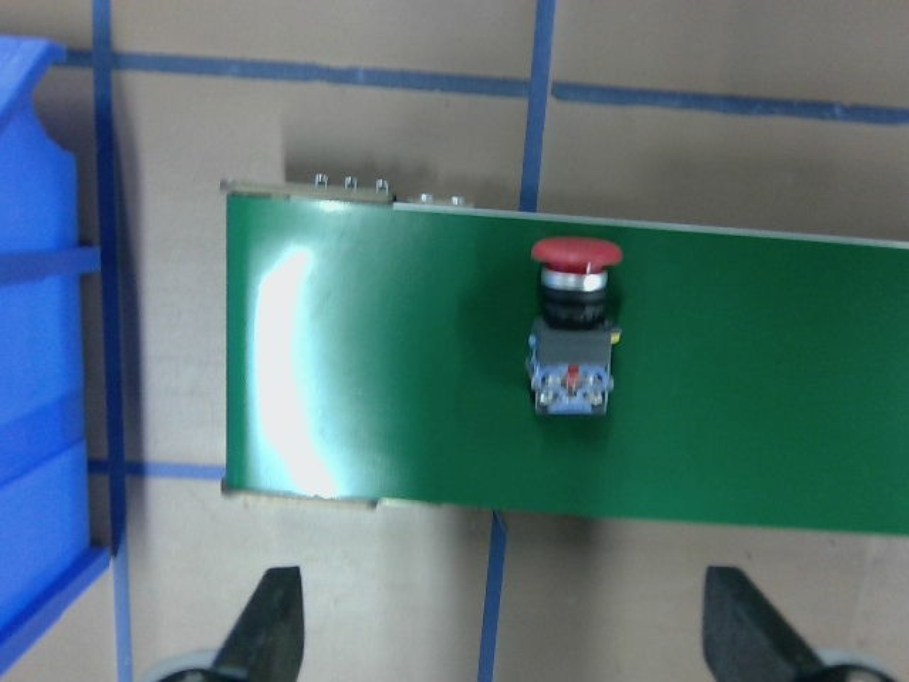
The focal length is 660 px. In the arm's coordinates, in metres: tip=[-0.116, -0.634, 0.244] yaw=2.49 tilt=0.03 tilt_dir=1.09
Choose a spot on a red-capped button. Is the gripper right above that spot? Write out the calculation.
Red-capped button: at (563, 255)
Where the gripper would land: (483, 410)
Offset right in the image ≈ 0.037 m
Offset up in the image ≈ 0.076 m
Image right, in the arm's axes = (cos(yaw), sin(yaw)) = (cos(2.49), sin(2.49)) = (-0.795, 0.606)
Image up, in the arm's axes = (-sin(yaw), cos(yaw)) = (-0.606, -0.795)
Move = offset right * image right + offset up * image up = 0.037 * (-0.795, 0.606) + 0.076 * (-0.606, -0.795) = (-0.075, -0.038) m
Target = tip + move = (-0.116, -0.634) + (-0.075, -0.038) = (-0.191, -0.672) m
Length of the move = sqrt((-0.075)^2 + (-0.038)^2) = 0.084 m
Lined up (within 0.02 m)? 0.084 >= 0.02, so no
